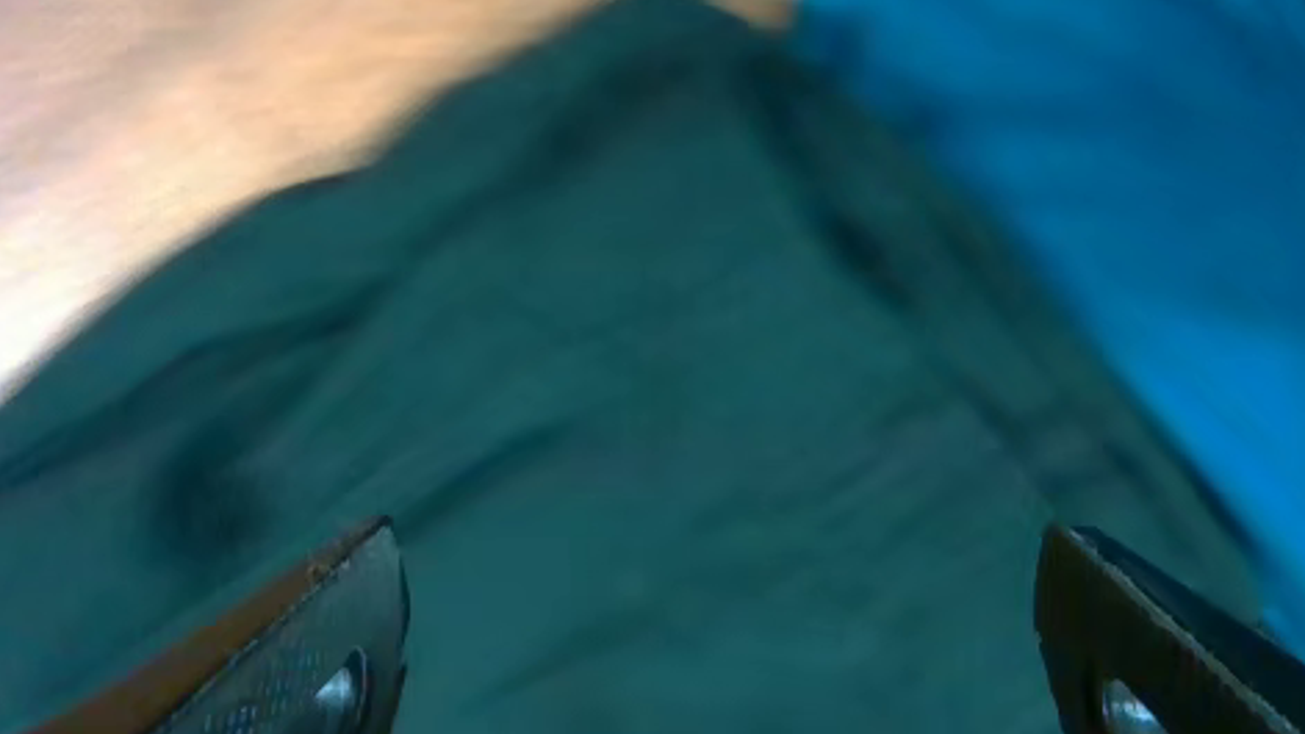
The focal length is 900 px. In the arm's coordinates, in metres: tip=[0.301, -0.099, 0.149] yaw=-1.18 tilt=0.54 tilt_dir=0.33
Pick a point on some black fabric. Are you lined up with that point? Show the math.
Black fabric: at (641, 339)
Where the gripper would land: (722, 422)
Gap right in the image ≈ -0.022 m
Gap up in the image ≈ 0.022 m
Image right, in the arm's axes = (cos(yaw), sin(yaw)) = (cos(-1.18), sin(-1.18)) = (0.381, -0.925)
Image up, in the arm's axes = (-sin(yaw), cos(yaw)) = (0.925, 0.381)
Move = gap right · image right + gap up · image up = -0.022 · (0.381, -0.925) + 0.022 · (0.925, 0.381) = (0.012, 0.029) m
Goal = tip + move = (0.301, -0.099) + (0.012, 0.029) = (0.313, -0.070) m
Length of the move = √(0.012² + 0.029²) = 0.031 m
Lined up (within 0.02 m)? 0.031 ≥ 0.02, so no
